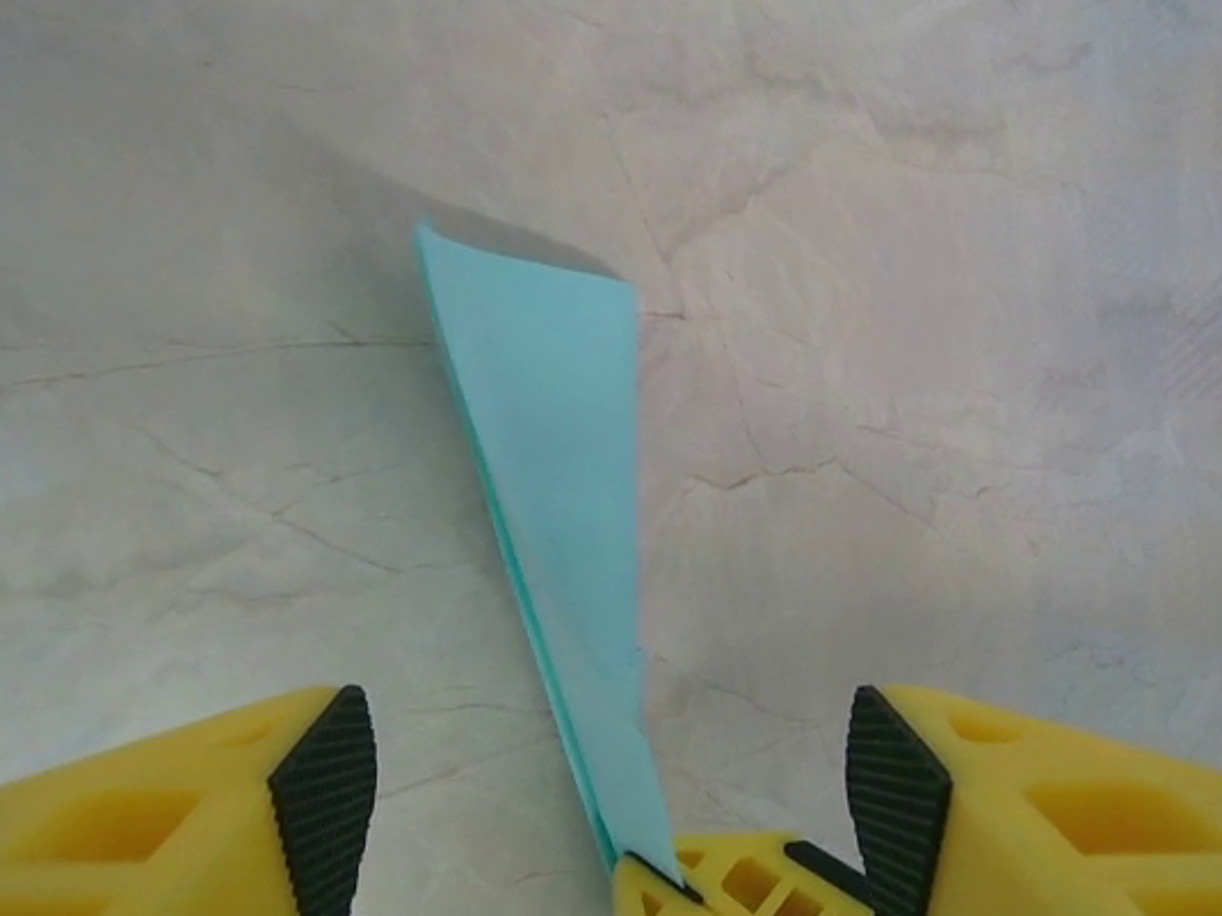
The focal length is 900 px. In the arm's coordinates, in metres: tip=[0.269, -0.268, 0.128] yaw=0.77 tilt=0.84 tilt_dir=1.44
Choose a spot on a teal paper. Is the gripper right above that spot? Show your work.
Teal paper: at (535, 334)
Going straight down, the gripper lands at: (235, 585)
Gap right in the picture ≈ 0.068 m
Gap up in the picture ≈ 0.053 m
Picture right, in the arm's axes = (cos(yaw), sin(yaw)) = (cos(0.77), sin(0.77)) = (0.718, 0.696)
Picture up, in the arm's axes = (-sin(yaw), cos(yaw)) = (-0.696, 0.718)
Move = gap right × picture right + gap up × picture up = 0.068 × (0.718, 0.696) + 0.053 × (-0.696, 0.718) = (0.012, 0.085) m
Target = tip + move = (0.269, -0.268) + (0.012, 0.085) = (0.281, -0.183) m
Length of the move = √(0.012² + 0.085²) = 0.086 m
Lined up (within 0.02 m)? 0.086 ≥ 0.02, so no
